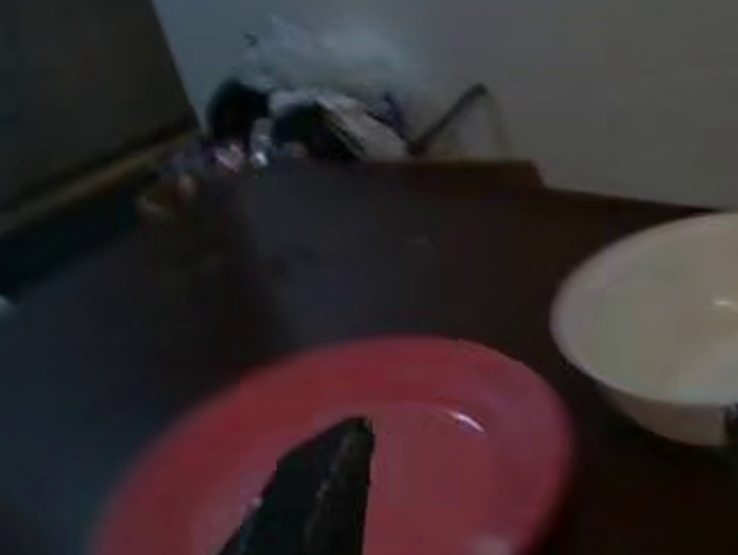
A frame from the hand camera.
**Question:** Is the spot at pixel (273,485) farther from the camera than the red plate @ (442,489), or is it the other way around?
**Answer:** the red plate @ (442,489)

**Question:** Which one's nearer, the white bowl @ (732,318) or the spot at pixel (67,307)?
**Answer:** the white bowl @ (732,318)

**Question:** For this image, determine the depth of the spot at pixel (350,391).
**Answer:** 49.8 cm

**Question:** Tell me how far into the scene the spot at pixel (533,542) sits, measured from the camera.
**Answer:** 35.7 cm

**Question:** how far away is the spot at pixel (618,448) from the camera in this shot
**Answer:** 40.5 cm

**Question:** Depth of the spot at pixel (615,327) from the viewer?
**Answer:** 45.6 cm

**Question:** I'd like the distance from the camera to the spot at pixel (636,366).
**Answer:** 44.0 cm

